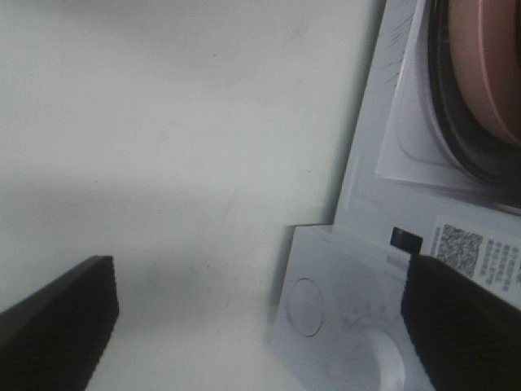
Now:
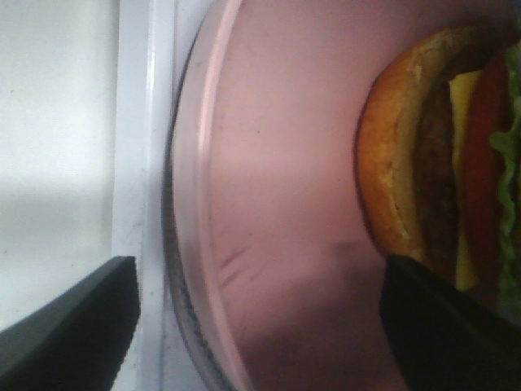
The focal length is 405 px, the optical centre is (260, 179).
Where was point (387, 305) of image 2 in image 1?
on the gripper
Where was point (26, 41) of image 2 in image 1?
out of view
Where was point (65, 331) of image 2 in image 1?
on the gripper
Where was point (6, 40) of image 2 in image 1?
out of view
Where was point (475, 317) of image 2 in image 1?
on the gripper
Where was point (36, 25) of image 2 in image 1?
out of view
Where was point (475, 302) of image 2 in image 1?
on the gripper
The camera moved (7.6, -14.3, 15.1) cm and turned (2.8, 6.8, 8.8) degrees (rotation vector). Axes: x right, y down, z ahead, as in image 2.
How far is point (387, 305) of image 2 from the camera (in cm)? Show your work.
In image 1: it moves with the camera, so can't triangulate
Depth by eye ≈ 11.8 cm
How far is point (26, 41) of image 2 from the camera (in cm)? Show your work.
In image 1: out of view, so can't triangulate
Depth by eye ≈ 13.3 cm
